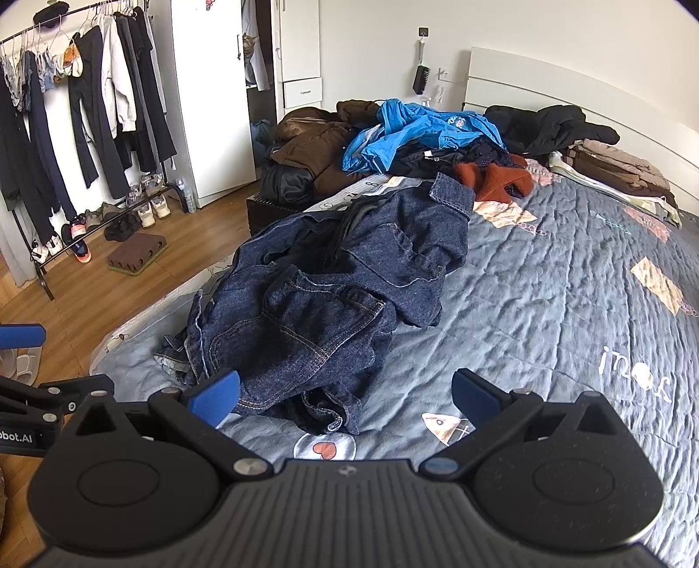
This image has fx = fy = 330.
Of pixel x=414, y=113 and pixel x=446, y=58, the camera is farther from pixel x=446, y=58.
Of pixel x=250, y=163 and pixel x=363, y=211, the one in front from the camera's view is pixel x=363, y=211.
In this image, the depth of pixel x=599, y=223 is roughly 77.9 cm.
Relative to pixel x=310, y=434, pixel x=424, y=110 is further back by 66.3 cm.
